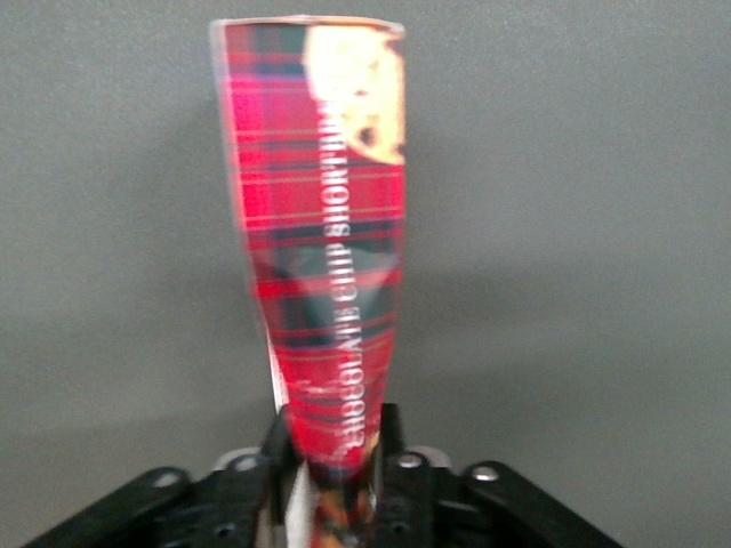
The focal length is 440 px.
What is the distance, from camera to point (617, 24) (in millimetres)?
187

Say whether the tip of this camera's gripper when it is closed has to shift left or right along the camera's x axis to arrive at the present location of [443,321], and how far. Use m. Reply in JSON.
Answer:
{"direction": "right", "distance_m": 0.046}

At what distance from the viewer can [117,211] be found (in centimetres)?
17.0

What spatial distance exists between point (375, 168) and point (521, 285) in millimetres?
114

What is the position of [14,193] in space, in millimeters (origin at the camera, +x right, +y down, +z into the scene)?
(-130, -32, 162)

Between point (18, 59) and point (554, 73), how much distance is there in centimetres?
20.2

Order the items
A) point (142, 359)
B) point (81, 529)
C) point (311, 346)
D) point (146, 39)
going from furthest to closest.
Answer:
point (142, 359), point (146, 39), point (311, 346), point (81, 529)

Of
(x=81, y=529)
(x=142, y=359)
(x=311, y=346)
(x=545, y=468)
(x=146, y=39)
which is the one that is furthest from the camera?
(x=545, y=468)

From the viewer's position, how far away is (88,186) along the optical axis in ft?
0.544

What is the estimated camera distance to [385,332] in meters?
0.132

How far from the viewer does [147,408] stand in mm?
194

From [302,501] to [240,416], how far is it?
0.239 ft

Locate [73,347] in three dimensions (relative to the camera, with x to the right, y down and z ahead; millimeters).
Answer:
(-121, 28, 181)

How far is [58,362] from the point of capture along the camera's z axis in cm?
18.1

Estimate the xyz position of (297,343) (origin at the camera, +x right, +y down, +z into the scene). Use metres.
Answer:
(-0.020, 0.018, 0.125)

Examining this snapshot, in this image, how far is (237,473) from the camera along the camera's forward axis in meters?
0.112

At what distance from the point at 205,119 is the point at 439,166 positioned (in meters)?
0.095

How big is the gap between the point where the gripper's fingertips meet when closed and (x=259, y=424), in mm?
60

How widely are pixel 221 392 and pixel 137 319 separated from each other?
4.8 centimetres

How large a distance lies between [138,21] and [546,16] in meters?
0.157

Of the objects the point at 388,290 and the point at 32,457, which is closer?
the point at 388,290

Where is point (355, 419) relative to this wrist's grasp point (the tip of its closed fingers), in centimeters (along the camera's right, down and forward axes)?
(0.8, -1.1, -3.1)

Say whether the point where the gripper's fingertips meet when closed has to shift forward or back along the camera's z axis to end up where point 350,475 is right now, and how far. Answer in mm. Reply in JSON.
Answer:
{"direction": "back", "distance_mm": 28}

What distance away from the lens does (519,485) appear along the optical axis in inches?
4.07

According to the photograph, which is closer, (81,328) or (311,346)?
(311,346)

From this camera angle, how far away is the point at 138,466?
0.657 ft

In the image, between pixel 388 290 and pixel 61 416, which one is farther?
pixel 61 416
